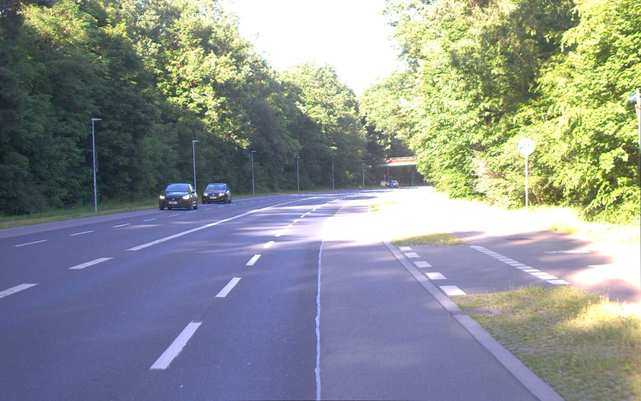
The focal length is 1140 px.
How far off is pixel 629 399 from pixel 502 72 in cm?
4462

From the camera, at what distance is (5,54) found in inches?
2051

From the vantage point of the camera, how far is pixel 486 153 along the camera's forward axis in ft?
190

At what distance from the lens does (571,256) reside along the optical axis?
22553 millimetres

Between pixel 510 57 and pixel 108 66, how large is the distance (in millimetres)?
26815

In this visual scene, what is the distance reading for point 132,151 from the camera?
76.4 metres

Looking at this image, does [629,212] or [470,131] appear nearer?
[629,212]

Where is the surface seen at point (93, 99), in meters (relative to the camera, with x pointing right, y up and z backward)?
(-13.61, 5.82, -69.33)

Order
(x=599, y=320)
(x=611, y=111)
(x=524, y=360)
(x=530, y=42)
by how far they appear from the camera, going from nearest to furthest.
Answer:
1. (x=524, y=360)
2. (x=599, y=320)
3. (x=611, y=111)
4. (x=530, y=42)

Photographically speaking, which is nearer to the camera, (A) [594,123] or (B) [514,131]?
(A) [594,123]

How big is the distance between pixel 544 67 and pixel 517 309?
36637 mm

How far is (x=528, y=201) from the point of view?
50.5m

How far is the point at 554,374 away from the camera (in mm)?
9230

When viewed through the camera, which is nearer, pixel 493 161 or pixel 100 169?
pixel 493 161

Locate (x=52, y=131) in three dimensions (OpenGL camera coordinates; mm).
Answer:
(-13819, 3335, -59467)

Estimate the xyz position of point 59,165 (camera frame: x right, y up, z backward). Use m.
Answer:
(-14.40, 1.70, -63.68)

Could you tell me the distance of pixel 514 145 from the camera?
51487 millimetres

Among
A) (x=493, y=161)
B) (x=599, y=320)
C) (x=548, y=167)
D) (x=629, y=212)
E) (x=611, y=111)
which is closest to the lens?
(x=599, y=320)

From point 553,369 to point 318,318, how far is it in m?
3.80

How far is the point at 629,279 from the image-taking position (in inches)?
684

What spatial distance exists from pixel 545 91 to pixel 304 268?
127 feet

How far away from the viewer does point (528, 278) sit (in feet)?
59.0

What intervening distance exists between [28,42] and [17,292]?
49091mm
